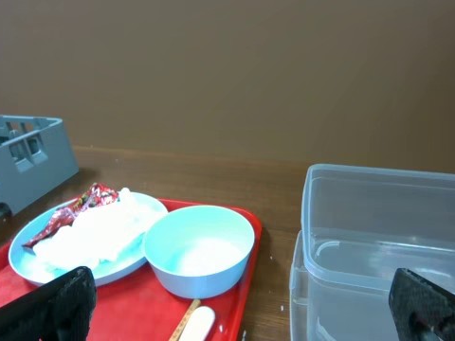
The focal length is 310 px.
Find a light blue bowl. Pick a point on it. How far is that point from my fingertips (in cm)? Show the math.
Where the fingertips would meet: pixel (242, 282), depth ≈ 9.5 cm
Light blue bowl: pixel (198, 244), depth ≈ 38.4 cm
Ahead = object depth − fingertip depth = 38.4 − 9.5 = 28.9 cm
Right of the fingertips ≈ -5.5 cm
Down from the fingertips ≈ 5.9 cm
Distance = √(ahead² + right² + down²) = √(28.9² + (-5.5)² + 5.9²) = 30.0 cm
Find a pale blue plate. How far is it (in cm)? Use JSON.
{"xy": [31, 269], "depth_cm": 34.3}
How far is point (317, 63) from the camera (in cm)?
54.3
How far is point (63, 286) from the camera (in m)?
0.079
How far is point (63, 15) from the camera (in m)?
0.594
